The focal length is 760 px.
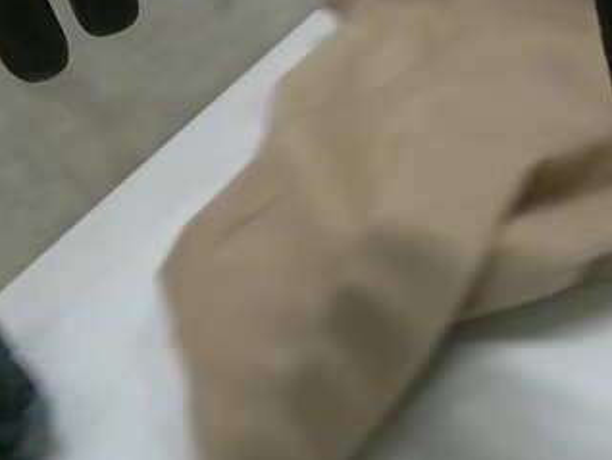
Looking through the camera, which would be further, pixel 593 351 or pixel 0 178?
pixel 0 178

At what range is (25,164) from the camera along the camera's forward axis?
633mm

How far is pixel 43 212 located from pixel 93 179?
52mm

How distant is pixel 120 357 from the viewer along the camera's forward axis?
387 mm

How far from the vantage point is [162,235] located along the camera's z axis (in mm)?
497

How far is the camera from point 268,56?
2.389 feet

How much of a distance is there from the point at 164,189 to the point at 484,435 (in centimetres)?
40.7

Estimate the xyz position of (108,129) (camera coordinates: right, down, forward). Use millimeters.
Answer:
(-175, -89, 669)

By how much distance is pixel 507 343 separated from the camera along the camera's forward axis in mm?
240

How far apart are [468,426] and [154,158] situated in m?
0.498

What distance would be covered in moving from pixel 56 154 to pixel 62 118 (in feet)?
0.105

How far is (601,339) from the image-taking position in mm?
221

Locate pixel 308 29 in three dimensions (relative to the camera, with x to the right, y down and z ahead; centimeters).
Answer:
(0.3, -19.3, 72.0)

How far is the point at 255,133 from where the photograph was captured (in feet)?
1.823

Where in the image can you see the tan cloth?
(364, 255)

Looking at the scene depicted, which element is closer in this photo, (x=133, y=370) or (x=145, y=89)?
(x=133, y=370)

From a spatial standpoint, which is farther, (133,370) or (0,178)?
(0,178)

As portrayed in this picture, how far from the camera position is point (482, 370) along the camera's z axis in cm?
23.7
